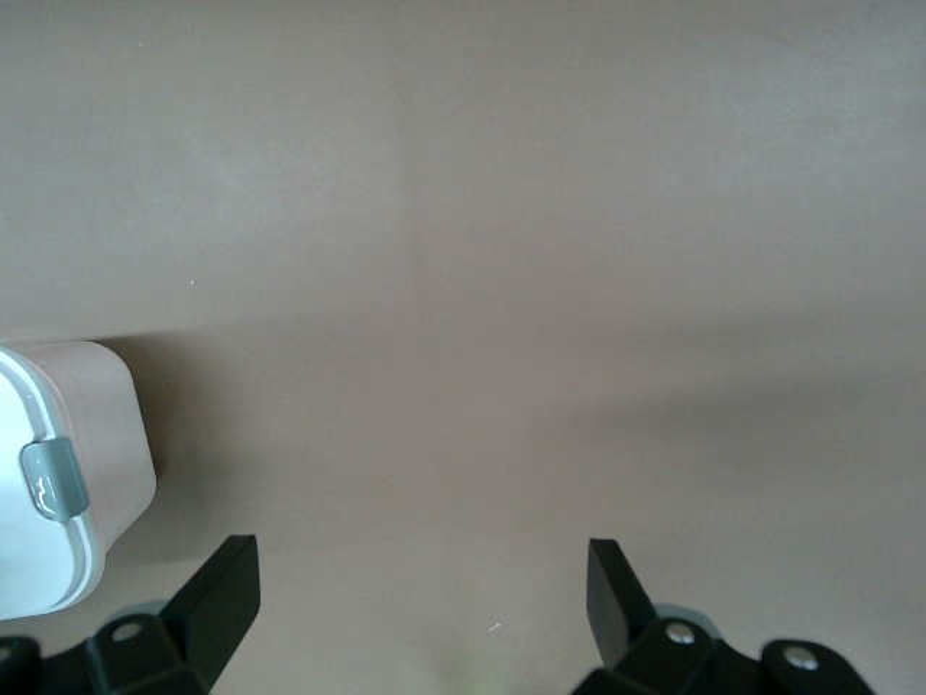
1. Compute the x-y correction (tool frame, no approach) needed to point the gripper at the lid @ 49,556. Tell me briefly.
Shift it 32.2 cm left and 13.9 cm down.
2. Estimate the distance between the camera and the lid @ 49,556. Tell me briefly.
Approximately 44.6 cm.
